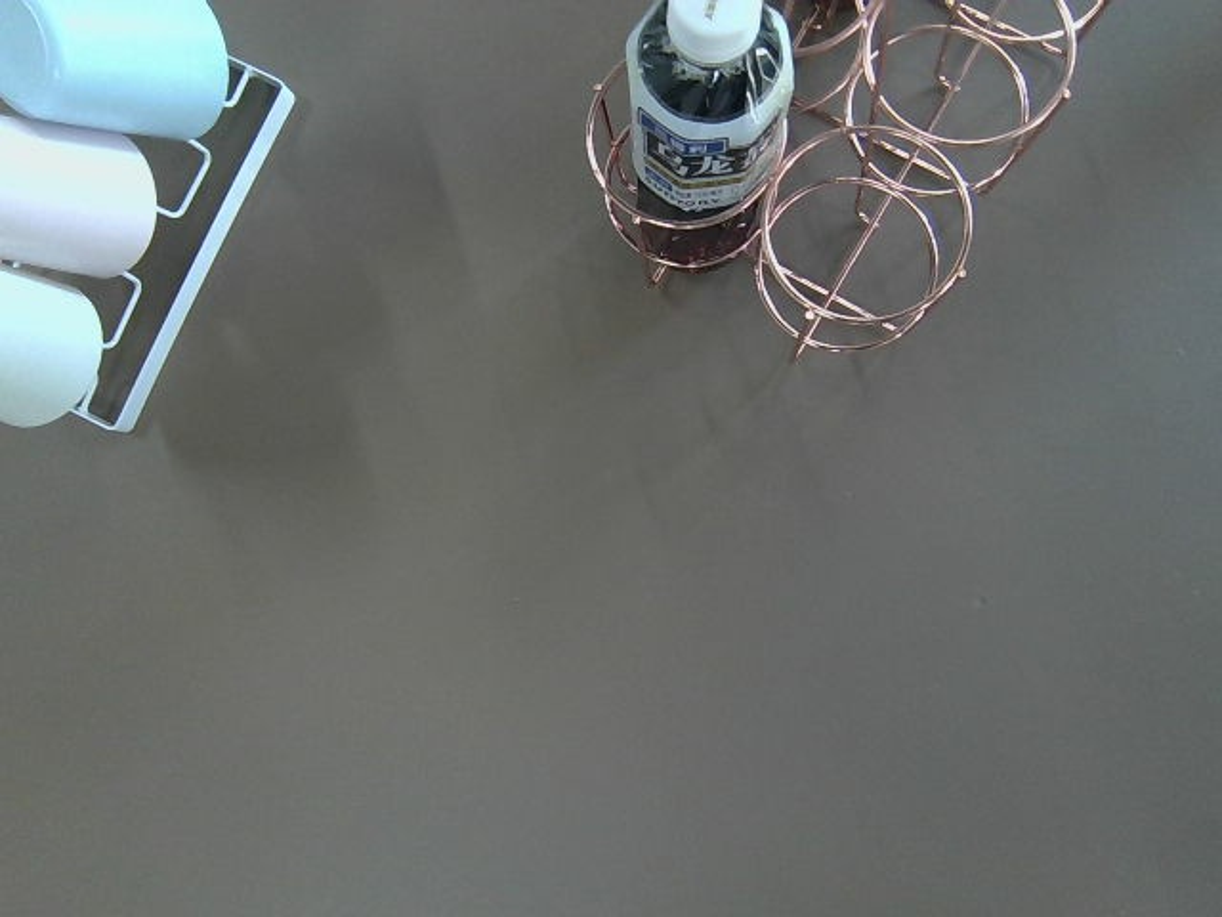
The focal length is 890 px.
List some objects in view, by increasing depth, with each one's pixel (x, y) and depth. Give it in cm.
1. clear bottle: [711, 85]; 30.6 cm
2. light blue mug: [144, 67]; 40.5 cm
3. white mug: [73, 199]; 40.8 cm
4. white mug: [50, 333]; 41.4 cm
5. copper wire bottle rack: [865, 226]; 48.5 cm
6. white cup rack: [144, 310]; 51.8 cm

